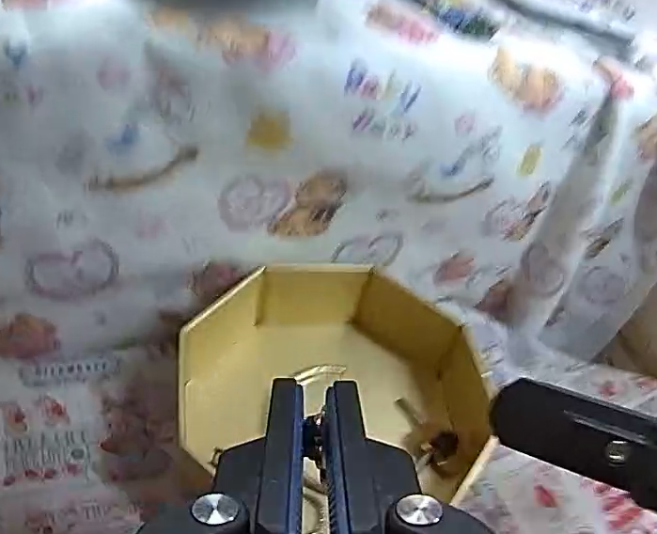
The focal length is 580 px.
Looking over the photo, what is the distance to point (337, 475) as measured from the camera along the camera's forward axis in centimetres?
8.7

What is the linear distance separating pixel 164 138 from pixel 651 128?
0.251 meters

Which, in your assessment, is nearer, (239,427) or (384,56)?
(384,56)

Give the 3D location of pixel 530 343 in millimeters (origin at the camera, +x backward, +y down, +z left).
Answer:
(-328, 46, -121)

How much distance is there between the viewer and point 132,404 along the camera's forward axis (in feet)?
0.734

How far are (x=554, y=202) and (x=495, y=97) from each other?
10.5 centimetres

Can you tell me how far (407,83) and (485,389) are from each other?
4.73 inches

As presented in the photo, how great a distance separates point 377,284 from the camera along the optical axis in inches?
10.19

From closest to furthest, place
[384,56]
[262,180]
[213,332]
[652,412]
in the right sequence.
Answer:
1. [384,56]
2. [262,180]
3. [213,332]
4. [652,412]

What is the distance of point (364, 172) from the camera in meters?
0.222

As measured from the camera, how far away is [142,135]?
17.5 centimetres

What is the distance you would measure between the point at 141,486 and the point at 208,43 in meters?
0.159

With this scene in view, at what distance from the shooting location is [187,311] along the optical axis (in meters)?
0.243

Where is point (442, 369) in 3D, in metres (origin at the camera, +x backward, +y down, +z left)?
(-0.258, 0.047, -0.052)

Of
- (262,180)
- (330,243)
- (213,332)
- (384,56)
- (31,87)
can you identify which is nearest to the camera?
(31,87)

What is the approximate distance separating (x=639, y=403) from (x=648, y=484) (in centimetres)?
25.0

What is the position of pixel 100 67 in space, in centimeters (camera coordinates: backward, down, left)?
(-15.1, -5.8, 6.6)

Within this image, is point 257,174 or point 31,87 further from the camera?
point 257,174

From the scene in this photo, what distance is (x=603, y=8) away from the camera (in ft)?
0.963

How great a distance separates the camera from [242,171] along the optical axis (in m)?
0.202

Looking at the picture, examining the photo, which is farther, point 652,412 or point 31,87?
point 652,412

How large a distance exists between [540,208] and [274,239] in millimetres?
154

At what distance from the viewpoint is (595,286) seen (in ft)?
1.279
